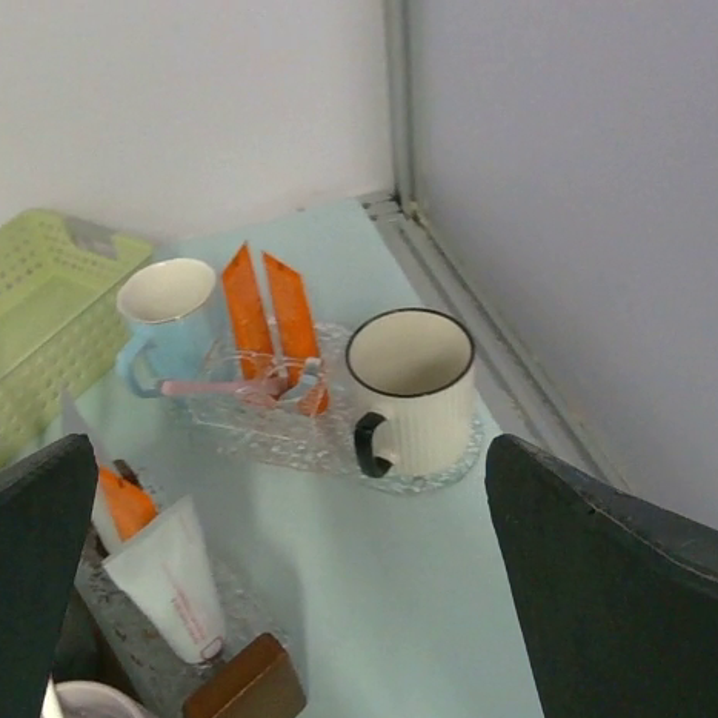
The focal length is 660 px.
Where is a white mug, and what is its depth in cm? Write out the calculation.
Position in the image: (408, 354)
Endpoints: (410, 308), (410, 475)
Apparent span = 475 - 308 = 167 px
Physical span ≈ 12.0 cm
Depth = focal length · physical span / apparent span = 660 · 12.0 / 167 = 47.4 cm
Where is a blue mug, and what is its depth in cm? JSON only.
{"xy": [168, 295], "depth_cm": 54.6}
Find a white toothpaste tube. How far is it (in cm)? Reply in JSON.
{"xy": [160, 569], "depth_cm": 30.8}
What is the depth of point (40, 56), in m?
0.65
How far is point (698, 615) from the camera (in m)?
0.07
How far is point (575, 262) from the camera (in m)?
0.50
